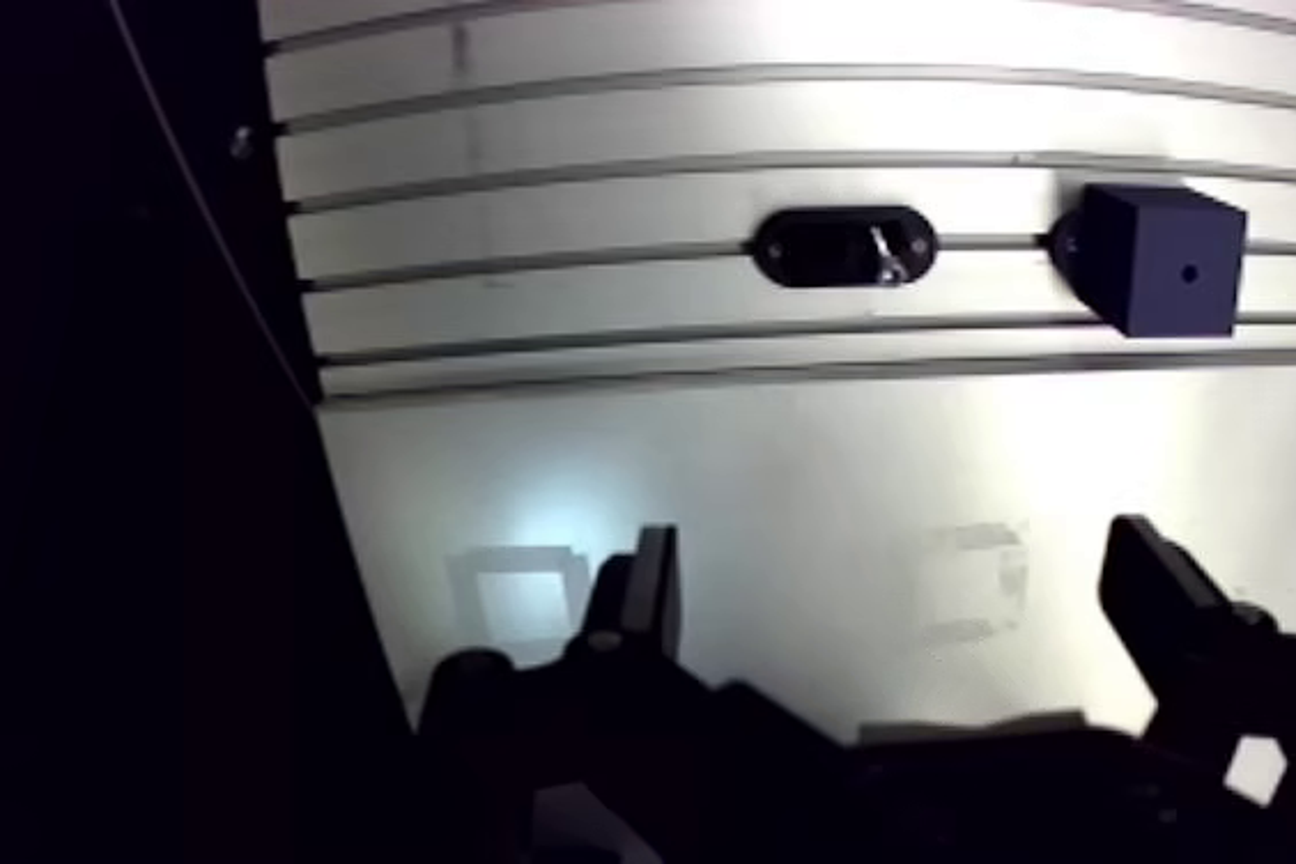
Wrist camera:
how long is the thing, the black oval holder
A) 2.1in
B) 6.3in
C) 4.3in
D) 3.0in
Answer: C) 4.3in
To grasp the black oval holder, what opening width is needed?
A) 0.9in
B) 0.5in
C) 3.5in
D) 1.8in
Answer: D) 1.8in
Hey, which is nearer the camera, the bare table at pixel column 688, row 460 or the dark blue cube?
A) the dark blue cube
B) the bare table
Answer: A) the dark blue cube
